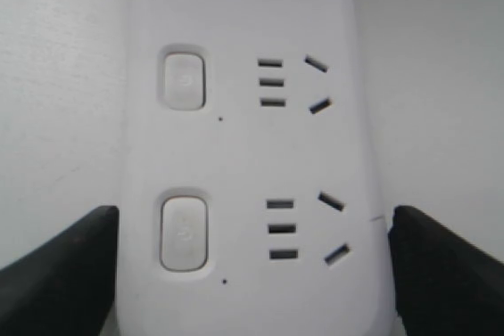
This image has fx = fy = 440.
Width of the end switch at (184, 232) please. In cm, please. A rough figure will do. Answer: 1
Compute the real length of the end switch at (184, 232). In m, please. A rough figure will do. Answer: 0.02
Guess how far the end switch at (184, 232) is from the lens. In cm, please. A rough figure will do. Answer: 11
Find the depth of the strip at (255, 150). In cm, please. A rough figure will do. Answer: 12
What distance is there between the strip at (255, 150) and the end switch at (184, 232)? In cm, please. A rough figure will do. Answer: 3
